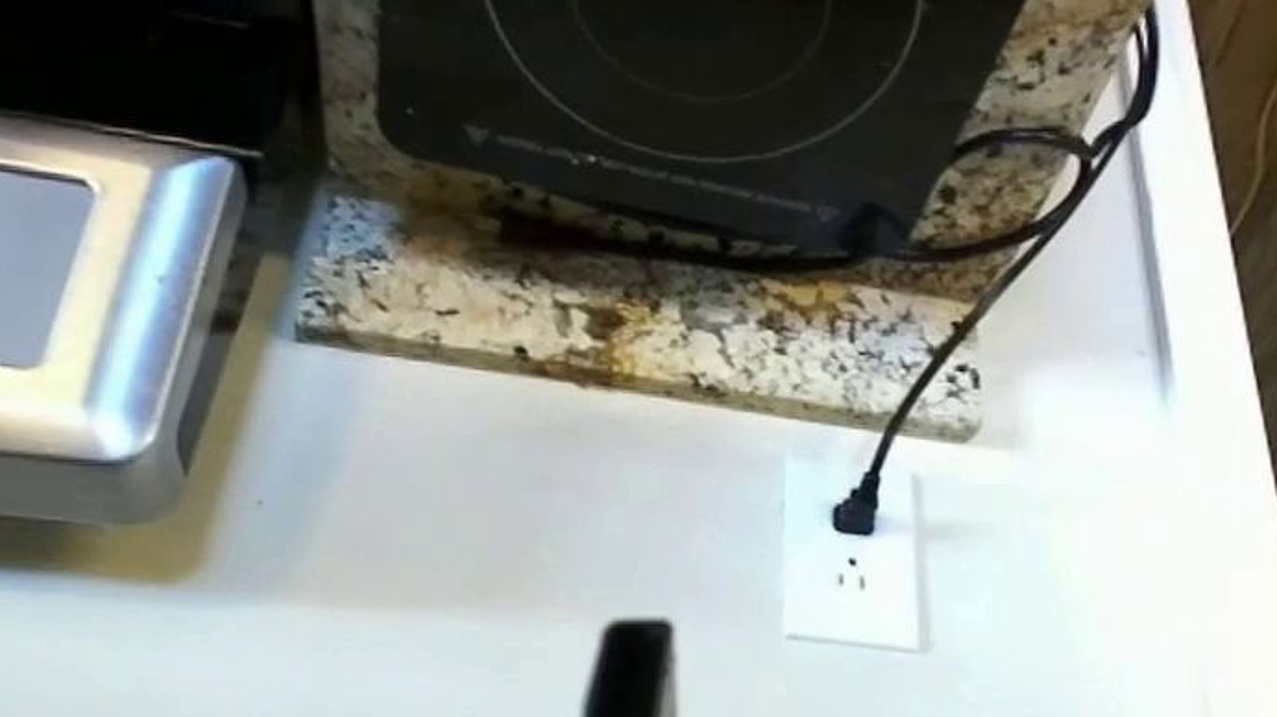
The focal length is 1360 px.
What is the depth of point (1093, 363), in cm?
91.3
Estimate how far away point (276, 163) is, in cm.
71.6
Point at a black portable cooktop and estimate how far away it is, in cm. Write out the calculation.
Pixel: (690, 56)
Edge pixels: (381, 72), (989, 72)
Size in the image = 989 - 381 = 608 px
Actual size ≈ 30.1 cm
Distance = focal length * actual size / size in the image = 1360 * 30.1 / 608 = 67.3 cm
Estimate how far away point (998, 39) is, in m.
0.650
